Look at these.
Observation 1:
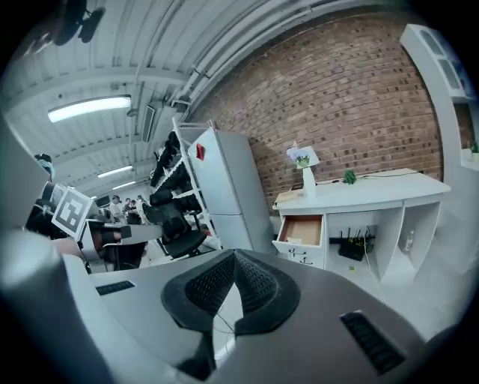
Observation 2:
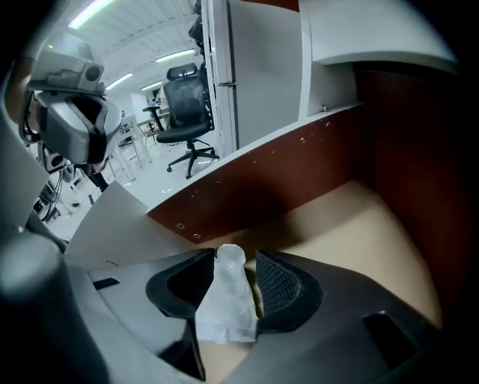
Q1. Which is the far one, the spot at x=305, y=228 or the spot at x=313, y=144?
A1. Looking at the spot at x=305, y=228 and the spot at x=313, y=144, the one further back is the spot at x=305, y=228.

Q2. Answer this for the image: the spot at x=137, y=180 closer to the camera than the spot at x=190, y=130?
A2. No.

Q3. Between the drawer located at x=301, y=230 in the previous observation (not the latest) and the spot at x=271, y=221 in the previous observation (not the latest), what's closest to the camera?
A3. In the comparison between the drawer located at x=301, y=230 in the previous observation (not the latest) and the spot at x=271, y=221 in the previous observation (not the latest), the closer to the camera is the drawer located at x=301, y=230 in the previous observation (not the latest).

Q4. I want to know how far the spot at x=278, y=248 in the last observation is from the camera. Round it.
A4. The z-distance from the camera to the spot at x=278, y=248 in the last observation is 11 centimetres.

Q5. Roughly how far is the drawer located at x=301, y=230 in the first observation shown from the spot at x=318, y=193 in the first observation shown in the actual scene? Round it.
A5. The direct distance between the drawer located at x=301, y=230 in the first observation shown and the spot at x=318, y=193 in the first observation shown works out to 30 centimetres.

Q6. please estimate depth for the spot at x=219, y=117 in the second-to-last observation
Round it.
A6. The spot at x=219, y=117 in the second-to-last observation appears at a camera distance of 134 centimetres.

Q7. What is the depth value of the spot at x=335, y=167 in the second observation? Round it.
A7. The photo places the spot at x=335, y=167 in the second observation at a depth of 9 centimetres.

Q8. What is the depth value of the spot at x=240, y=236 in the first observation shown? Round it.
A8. The distance from the camera to the spot at x=240, y=236 in the first observation shown is 109 centimetres.

